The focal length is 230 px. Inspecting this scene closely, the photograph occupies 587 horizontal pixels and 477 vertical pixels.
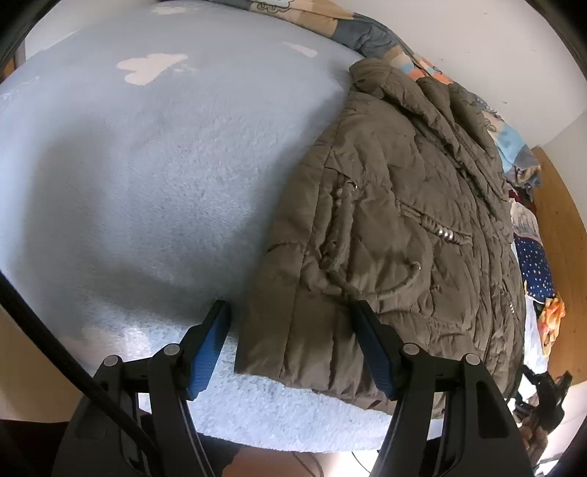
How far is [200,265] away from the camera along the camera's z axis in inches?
4.82

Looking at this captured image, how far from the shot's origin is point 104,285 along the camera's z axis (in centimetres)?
9.4

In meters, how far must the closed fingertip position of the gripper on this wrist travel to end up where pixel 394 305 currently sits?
0.068

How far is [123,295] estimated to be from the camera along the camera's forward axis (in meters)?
0.098

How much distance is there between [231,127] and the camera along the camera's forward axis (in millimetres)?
170

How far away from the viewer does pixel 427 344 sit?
0.135m

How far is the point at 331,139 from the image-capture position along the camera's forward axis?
173mm

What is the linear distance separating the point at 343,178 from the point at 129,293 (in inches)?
6.21

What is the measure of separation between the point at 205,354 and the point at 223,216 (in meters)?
0.087

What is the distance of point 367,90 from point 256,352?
34.1 centimetres

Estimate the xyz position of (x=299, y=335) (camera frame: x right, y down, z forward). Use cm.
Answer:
(0.4, 4.4, 10.5)

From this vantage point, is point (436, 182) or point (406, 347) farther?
point (436, 182)

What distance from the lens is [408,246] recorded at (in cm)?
15.7

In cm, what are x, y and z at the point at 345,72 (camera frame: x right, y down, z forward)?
(10.9, -35.0, 34.9)

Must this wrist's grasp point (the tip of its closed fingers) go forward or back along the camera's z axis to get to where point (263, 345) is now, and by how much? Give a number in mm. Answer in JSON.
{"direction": "back", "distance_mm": 33}

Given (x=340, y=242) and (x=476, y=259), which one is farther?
(x=476, y=259)

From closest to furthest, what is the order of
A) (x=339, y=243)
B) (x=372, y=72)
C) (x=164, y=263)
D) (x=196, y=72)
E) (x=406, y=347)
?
(x=406, y=347) → (x=164, y=263) → (x=339, y=243) → (x=196, y=72) → (x=372, y=72)

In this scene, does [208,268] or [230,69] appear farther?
[230,69]

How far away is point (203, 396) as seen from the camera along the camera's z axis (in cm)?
10.4

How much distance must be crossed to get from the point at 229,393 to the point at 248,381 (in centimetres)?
1.4

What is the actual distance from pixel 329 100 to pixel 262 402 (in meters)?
0.329

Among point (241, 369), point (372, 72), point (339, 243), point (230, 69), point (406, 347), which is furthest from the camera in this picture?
point (372, 72)

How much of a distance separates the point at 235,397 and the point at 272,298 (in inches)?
2.75

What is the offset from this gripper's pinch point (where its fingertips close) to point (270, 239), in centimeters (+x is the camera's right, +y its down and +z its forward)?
(-1.2, -3.8, 0.1)

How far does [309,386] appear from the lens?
10.2 centimetres

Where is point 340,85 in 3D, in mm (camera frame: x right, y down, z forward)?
(79, -262, 296)

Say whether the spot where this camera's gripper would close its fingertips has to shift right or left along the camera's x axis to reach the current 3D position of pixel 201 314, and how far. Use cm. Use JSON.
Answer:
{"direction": "left", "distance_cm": 4.9}
